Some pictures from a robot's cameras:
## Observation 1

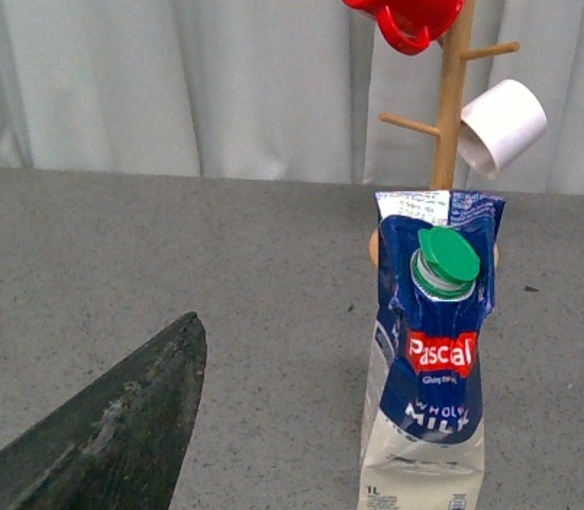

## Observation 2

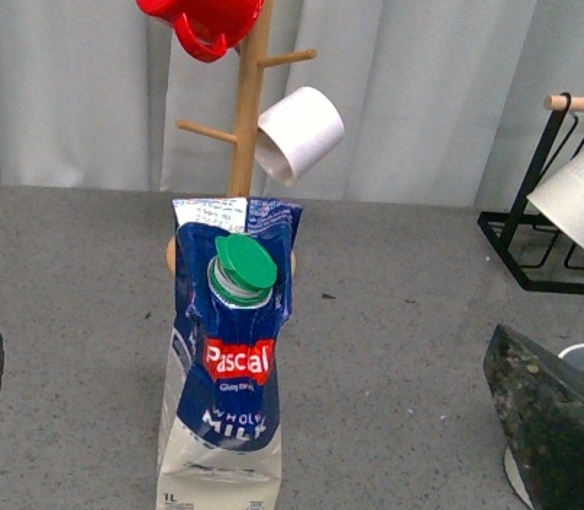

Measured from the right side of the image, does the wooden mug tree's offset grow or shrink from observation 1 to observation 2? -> grow
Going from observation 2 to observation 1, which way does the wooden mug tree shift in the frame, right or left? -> right
